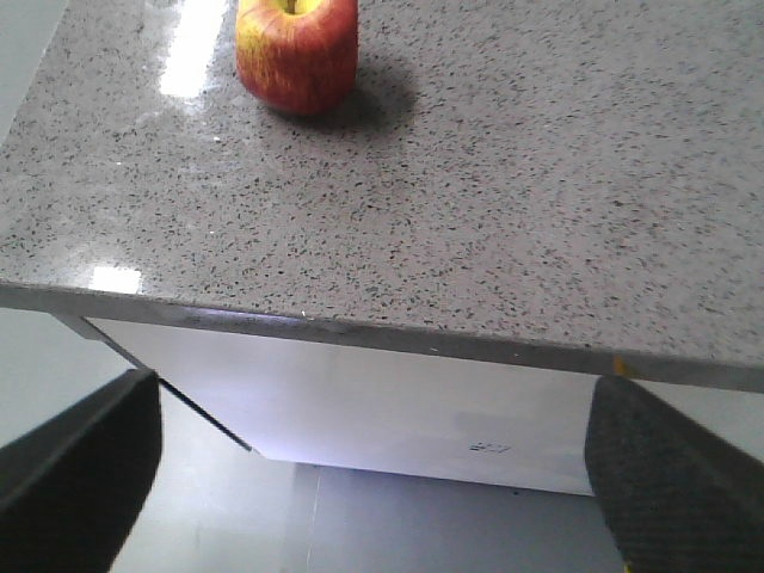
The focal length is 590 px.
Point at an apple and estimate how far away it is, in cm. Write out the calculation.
Position in the image: (299, 55)
Endpoints: (235, 57), (357, 57)
Size in the image = 357 − 235 = 122 px
Physical size ≈ 6.4 cm
Distance = focal length × physical size / size in the image = 590 × 6.4 / 122 = 31.0 cm
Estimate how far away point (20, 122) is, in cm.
34.0
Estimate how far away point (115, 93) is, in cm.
35.0
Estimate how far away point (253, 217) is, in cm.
31.5
